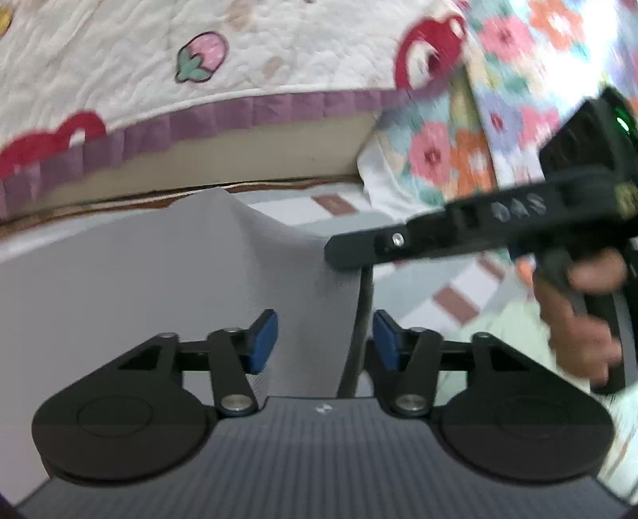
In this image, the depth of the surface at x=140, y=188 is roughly 0.360 m.
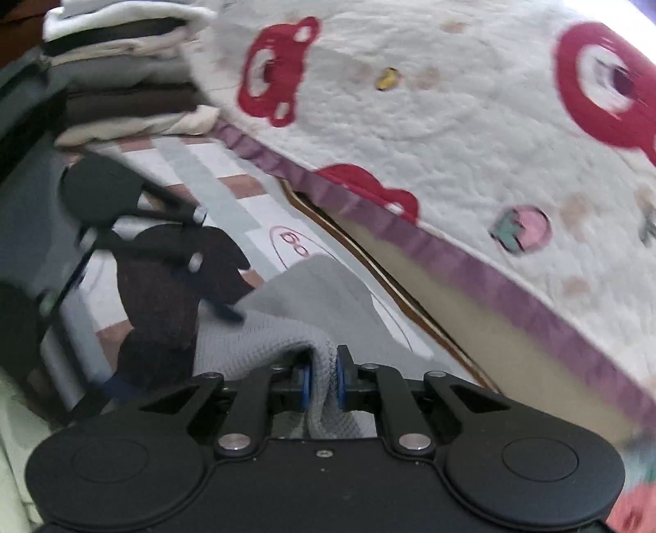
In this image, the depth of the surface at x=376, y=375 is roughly 0.097 m.
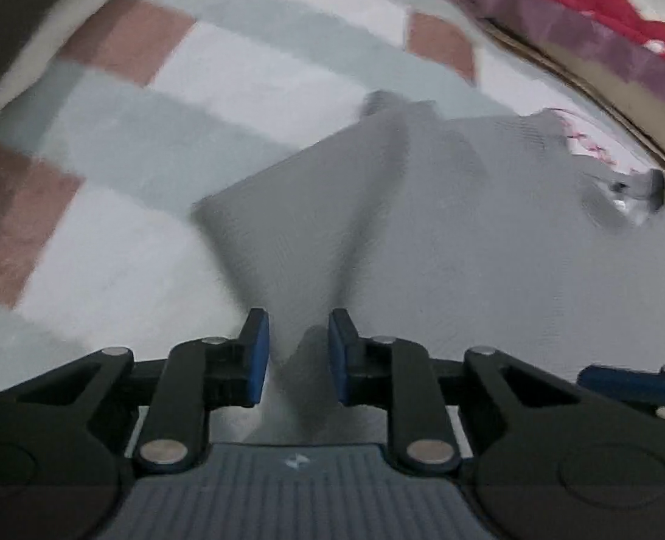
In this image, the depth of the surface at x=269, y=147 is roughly 0.225 m.
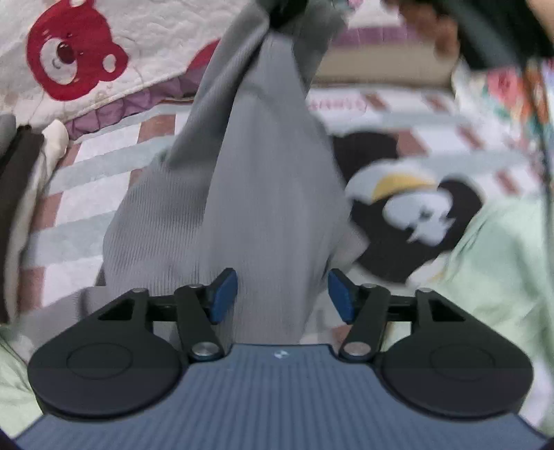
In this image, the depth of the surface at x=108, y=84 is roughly 0.372 m.
